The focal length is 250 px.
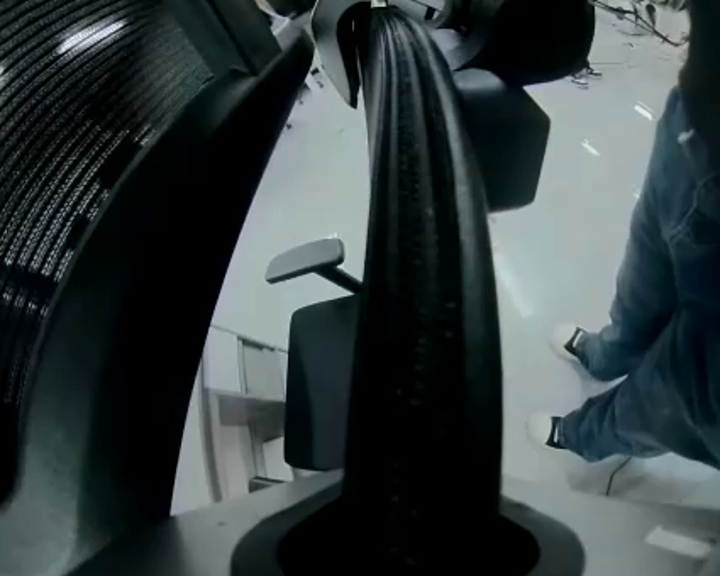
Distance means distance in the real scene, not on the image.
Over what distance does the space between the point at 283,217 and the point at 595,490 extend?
2.547 m

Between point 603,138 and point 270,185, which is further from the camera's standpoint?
point 270,185

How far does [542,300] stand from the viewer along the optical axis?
0.918m

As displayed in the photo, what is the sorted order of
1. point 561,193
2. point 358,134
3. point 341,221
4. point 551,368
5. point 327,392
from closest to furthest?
point 327,392, point 551,368, point 561,193, point 341,221, point 358,134

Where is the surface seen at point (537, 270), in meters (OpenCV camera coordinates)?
(0.775, -0.107, 0.986)

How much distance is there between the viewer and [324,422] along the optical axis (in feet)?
2.020

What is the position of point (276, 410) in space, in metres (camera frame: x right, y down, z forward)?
(-0.325, 0.450, 0.886)

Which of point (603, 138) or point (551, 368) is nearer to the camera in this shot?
point (551, 368)

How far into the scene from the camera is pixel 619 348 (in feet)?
1.554

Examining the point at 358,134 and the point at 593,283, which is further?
the point at 358,134

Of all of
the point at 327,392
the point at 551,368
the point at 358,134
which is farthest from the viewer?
the point at 358,134

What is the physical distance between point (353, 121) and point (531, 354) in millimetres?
2553

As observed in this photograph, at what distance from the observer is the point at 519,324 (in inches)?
36.40

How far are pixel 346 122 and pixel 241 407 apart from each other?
8.618 feet

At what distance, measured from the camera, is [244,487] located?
0.776 m

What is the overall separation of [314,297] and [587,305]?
4.581ft

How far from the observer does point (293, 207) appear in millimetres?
2142

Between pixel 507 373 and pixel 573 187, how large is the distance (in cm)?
106.7

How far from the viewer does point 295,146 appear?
2.706 m

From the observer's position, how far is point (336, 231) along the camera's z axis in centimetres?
173.7

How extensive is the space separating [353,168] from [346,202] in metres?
0.375

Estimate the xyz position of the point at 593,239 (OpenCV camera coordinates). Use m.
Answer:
(1.054, -0.276, 0.916)

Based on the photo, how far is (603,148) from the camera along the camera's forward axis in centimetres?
108.5
